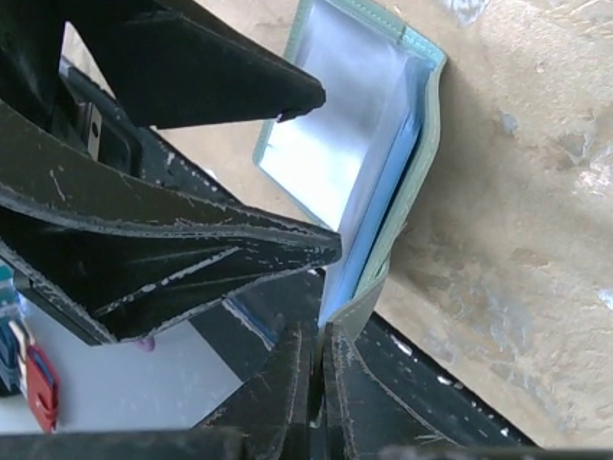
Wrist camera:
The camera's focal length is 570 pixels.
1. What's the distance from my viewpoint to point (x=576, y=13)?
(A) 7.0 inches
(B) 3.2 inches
A
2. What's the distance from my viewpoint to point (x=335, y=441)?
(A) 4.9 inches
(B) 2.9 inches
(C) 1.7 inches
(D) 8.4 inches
B
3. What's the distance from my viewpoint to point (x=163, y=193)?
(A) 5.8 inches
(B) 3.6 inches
A
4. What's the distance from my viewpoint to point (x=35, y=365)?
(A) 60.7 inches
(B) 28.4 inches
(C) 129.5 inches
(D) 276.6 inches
B
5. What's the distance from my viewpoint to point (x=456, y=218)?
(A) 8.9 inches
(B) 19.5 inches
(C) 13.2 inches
A
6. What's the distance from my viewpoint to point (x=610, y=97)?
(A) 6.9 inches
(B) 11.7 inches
A
